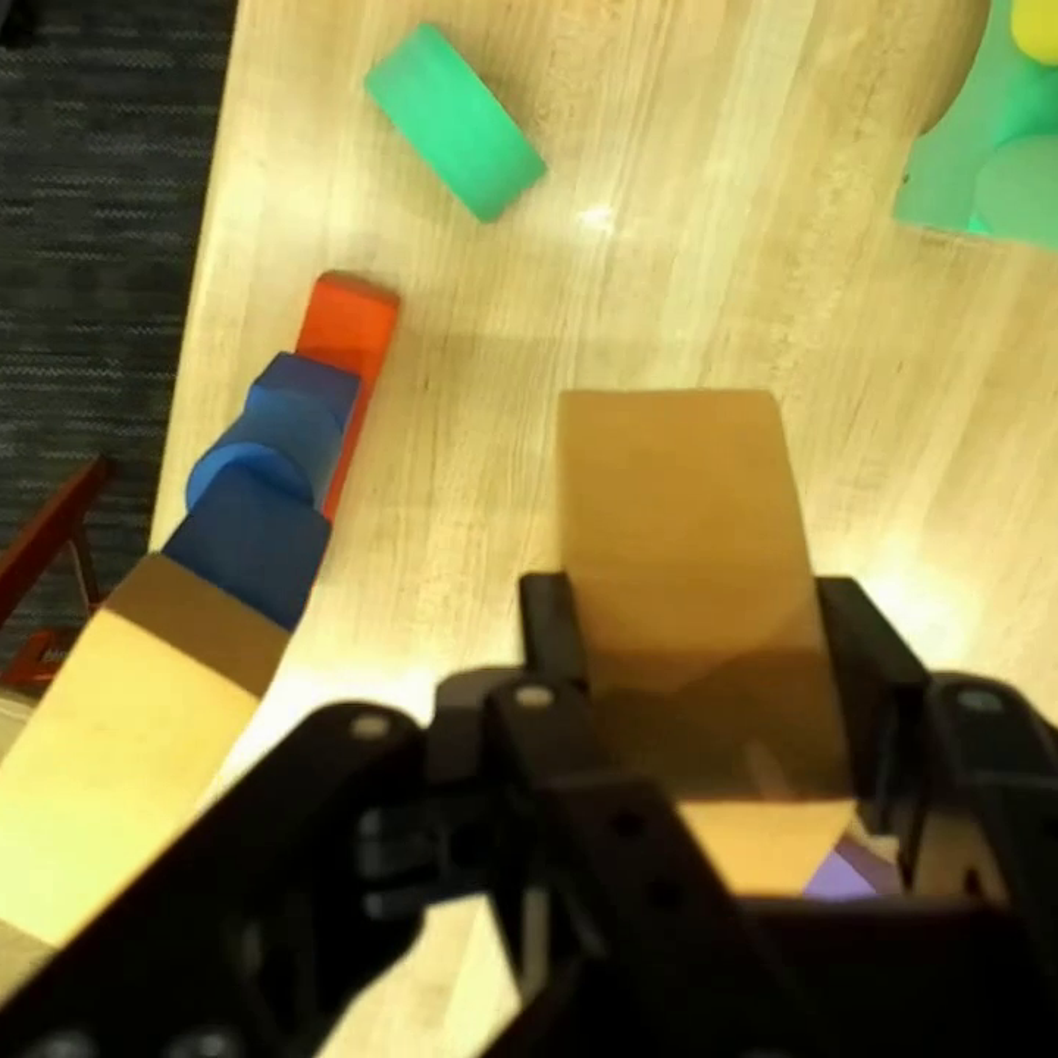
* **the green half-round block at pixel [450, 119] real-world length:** 7.4 cm.
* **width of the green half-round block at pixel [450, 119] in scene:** 3.7 cm.
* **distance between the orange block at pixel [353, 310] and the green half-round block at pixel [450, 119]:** 8.6 cm.
